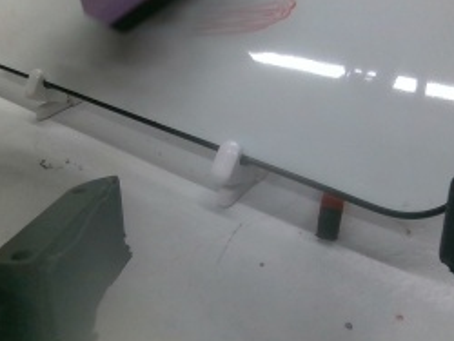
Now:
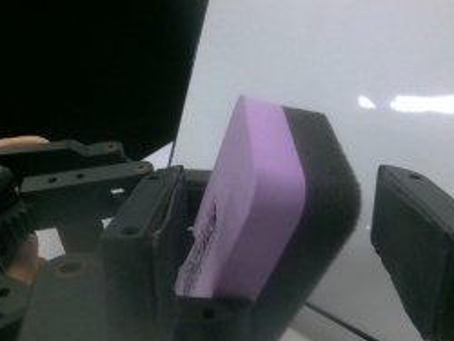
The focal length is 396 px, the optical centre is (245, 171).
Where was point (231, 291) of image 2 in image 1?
moved
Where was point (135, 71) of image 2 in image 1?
out of view
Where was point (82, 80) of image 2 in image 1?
out of view
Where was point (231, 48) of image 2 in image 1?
out of view
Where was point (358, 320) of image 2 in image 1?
[127, 102]
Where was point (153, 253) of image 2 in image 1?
on the gripper
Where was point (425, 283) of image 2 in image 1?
on the gripper
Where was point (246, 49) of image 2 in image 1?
out of view
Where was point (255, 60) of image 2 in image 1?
out of view
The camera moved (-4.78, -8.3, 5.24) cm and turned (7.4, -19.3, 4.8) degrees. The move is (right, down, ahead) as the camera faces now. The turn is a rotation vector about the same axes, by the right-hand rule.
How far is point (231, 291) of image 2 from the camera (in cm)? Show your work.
Match in image 1: it moved, so can't triangulate
Depth by eye ≈ 10.1 cm
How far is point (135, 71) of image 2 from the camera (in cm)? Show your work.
Match in image 1: out of view, so can't triangulate
Depth by eye ≈ 100.6 cm
